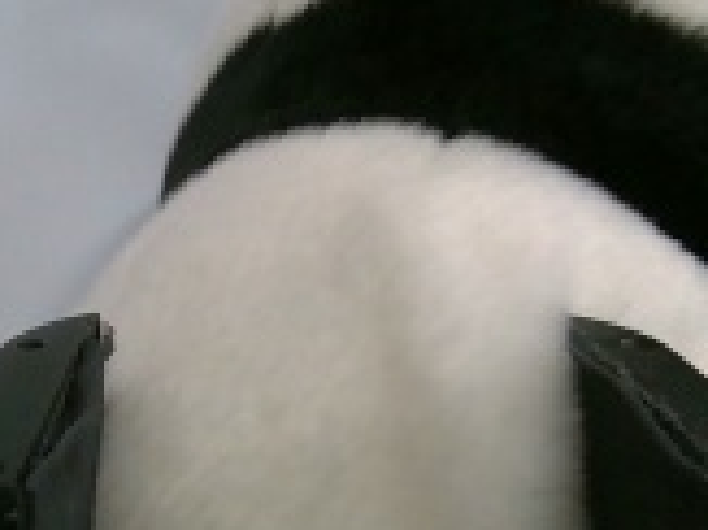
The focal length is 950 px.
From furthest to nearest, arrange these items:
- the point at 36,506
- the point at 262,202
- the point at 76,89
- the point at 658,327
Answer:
1. the point at 76,89
2. the point at 262,202
3. the point at 658,327
4. the point at 36,506

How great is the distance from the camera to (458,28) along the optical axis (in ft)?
0.48

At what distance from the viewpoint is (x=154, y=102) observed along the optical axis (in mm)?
285

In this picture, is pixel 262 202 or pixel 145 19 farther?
pixel 145 19

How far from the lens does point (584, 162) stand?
0.14 m

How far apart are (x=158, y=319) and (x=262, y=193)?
2.4 centimetres

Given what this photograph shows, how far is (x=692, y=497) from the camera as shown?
0.249ft

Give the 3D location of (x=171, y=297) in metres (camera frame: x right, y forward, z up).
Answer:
(-0.026, 0.130, -0.005)

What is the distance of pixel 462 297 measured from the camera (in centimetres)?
11.5

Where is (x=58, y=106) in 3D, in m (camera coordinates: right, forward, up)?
(-0.084, 0.262, 0.045)

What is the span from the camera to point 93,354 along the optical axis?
0.10 m

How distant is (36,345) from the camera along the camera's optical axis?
0.322 feet

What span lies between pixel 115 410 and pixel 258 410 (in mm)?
19

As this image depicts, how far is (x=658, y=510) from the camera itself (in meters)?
0.08

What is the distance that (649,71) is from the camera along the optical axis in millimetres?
143

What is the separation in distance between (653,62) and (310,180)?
2.06 inches

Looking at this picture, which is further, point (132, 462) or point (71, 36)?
point (71, 36)

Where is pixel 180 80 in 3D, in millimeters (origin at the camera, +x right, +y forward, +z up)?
(-56, 299, 58)

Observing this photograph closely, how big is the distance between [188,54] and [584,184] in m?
0.20

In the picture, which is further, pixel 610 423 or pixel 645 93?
pixel 645 93

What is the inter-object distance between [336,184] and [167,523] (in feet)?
0.17

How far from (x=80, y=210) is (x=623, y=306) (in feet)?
0.57

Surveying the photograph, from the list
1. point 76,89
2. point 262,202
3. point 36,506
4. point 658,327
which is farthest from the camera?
point 76,89
